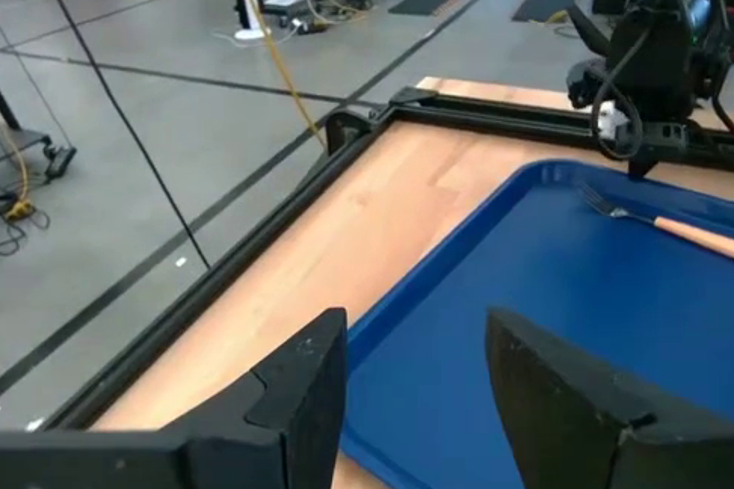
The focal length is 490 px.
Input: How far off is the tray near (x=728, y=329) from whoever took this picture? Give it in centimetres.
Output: 40.0
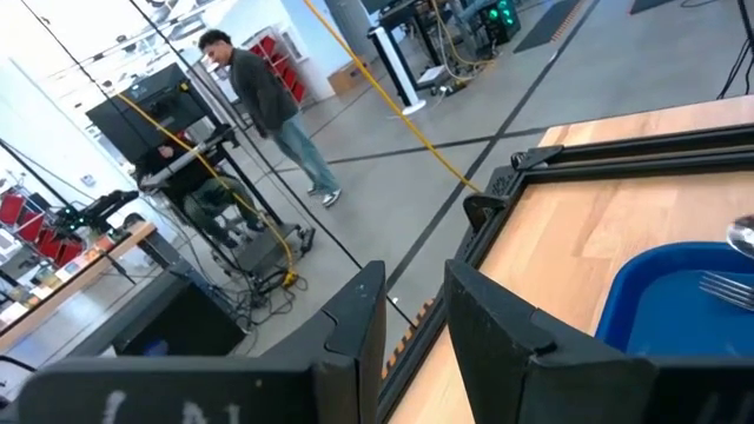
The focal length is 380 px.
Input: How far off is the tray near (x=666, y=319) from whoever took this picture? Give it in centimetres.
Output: 34.6
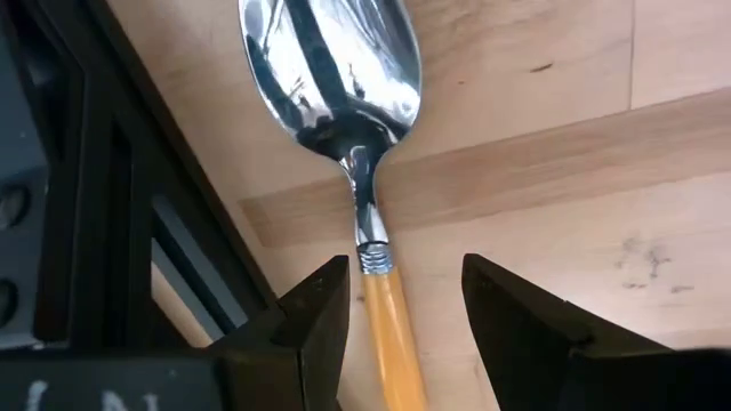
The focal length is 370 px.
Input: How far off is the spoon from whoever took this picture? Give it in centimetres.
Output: 8.5
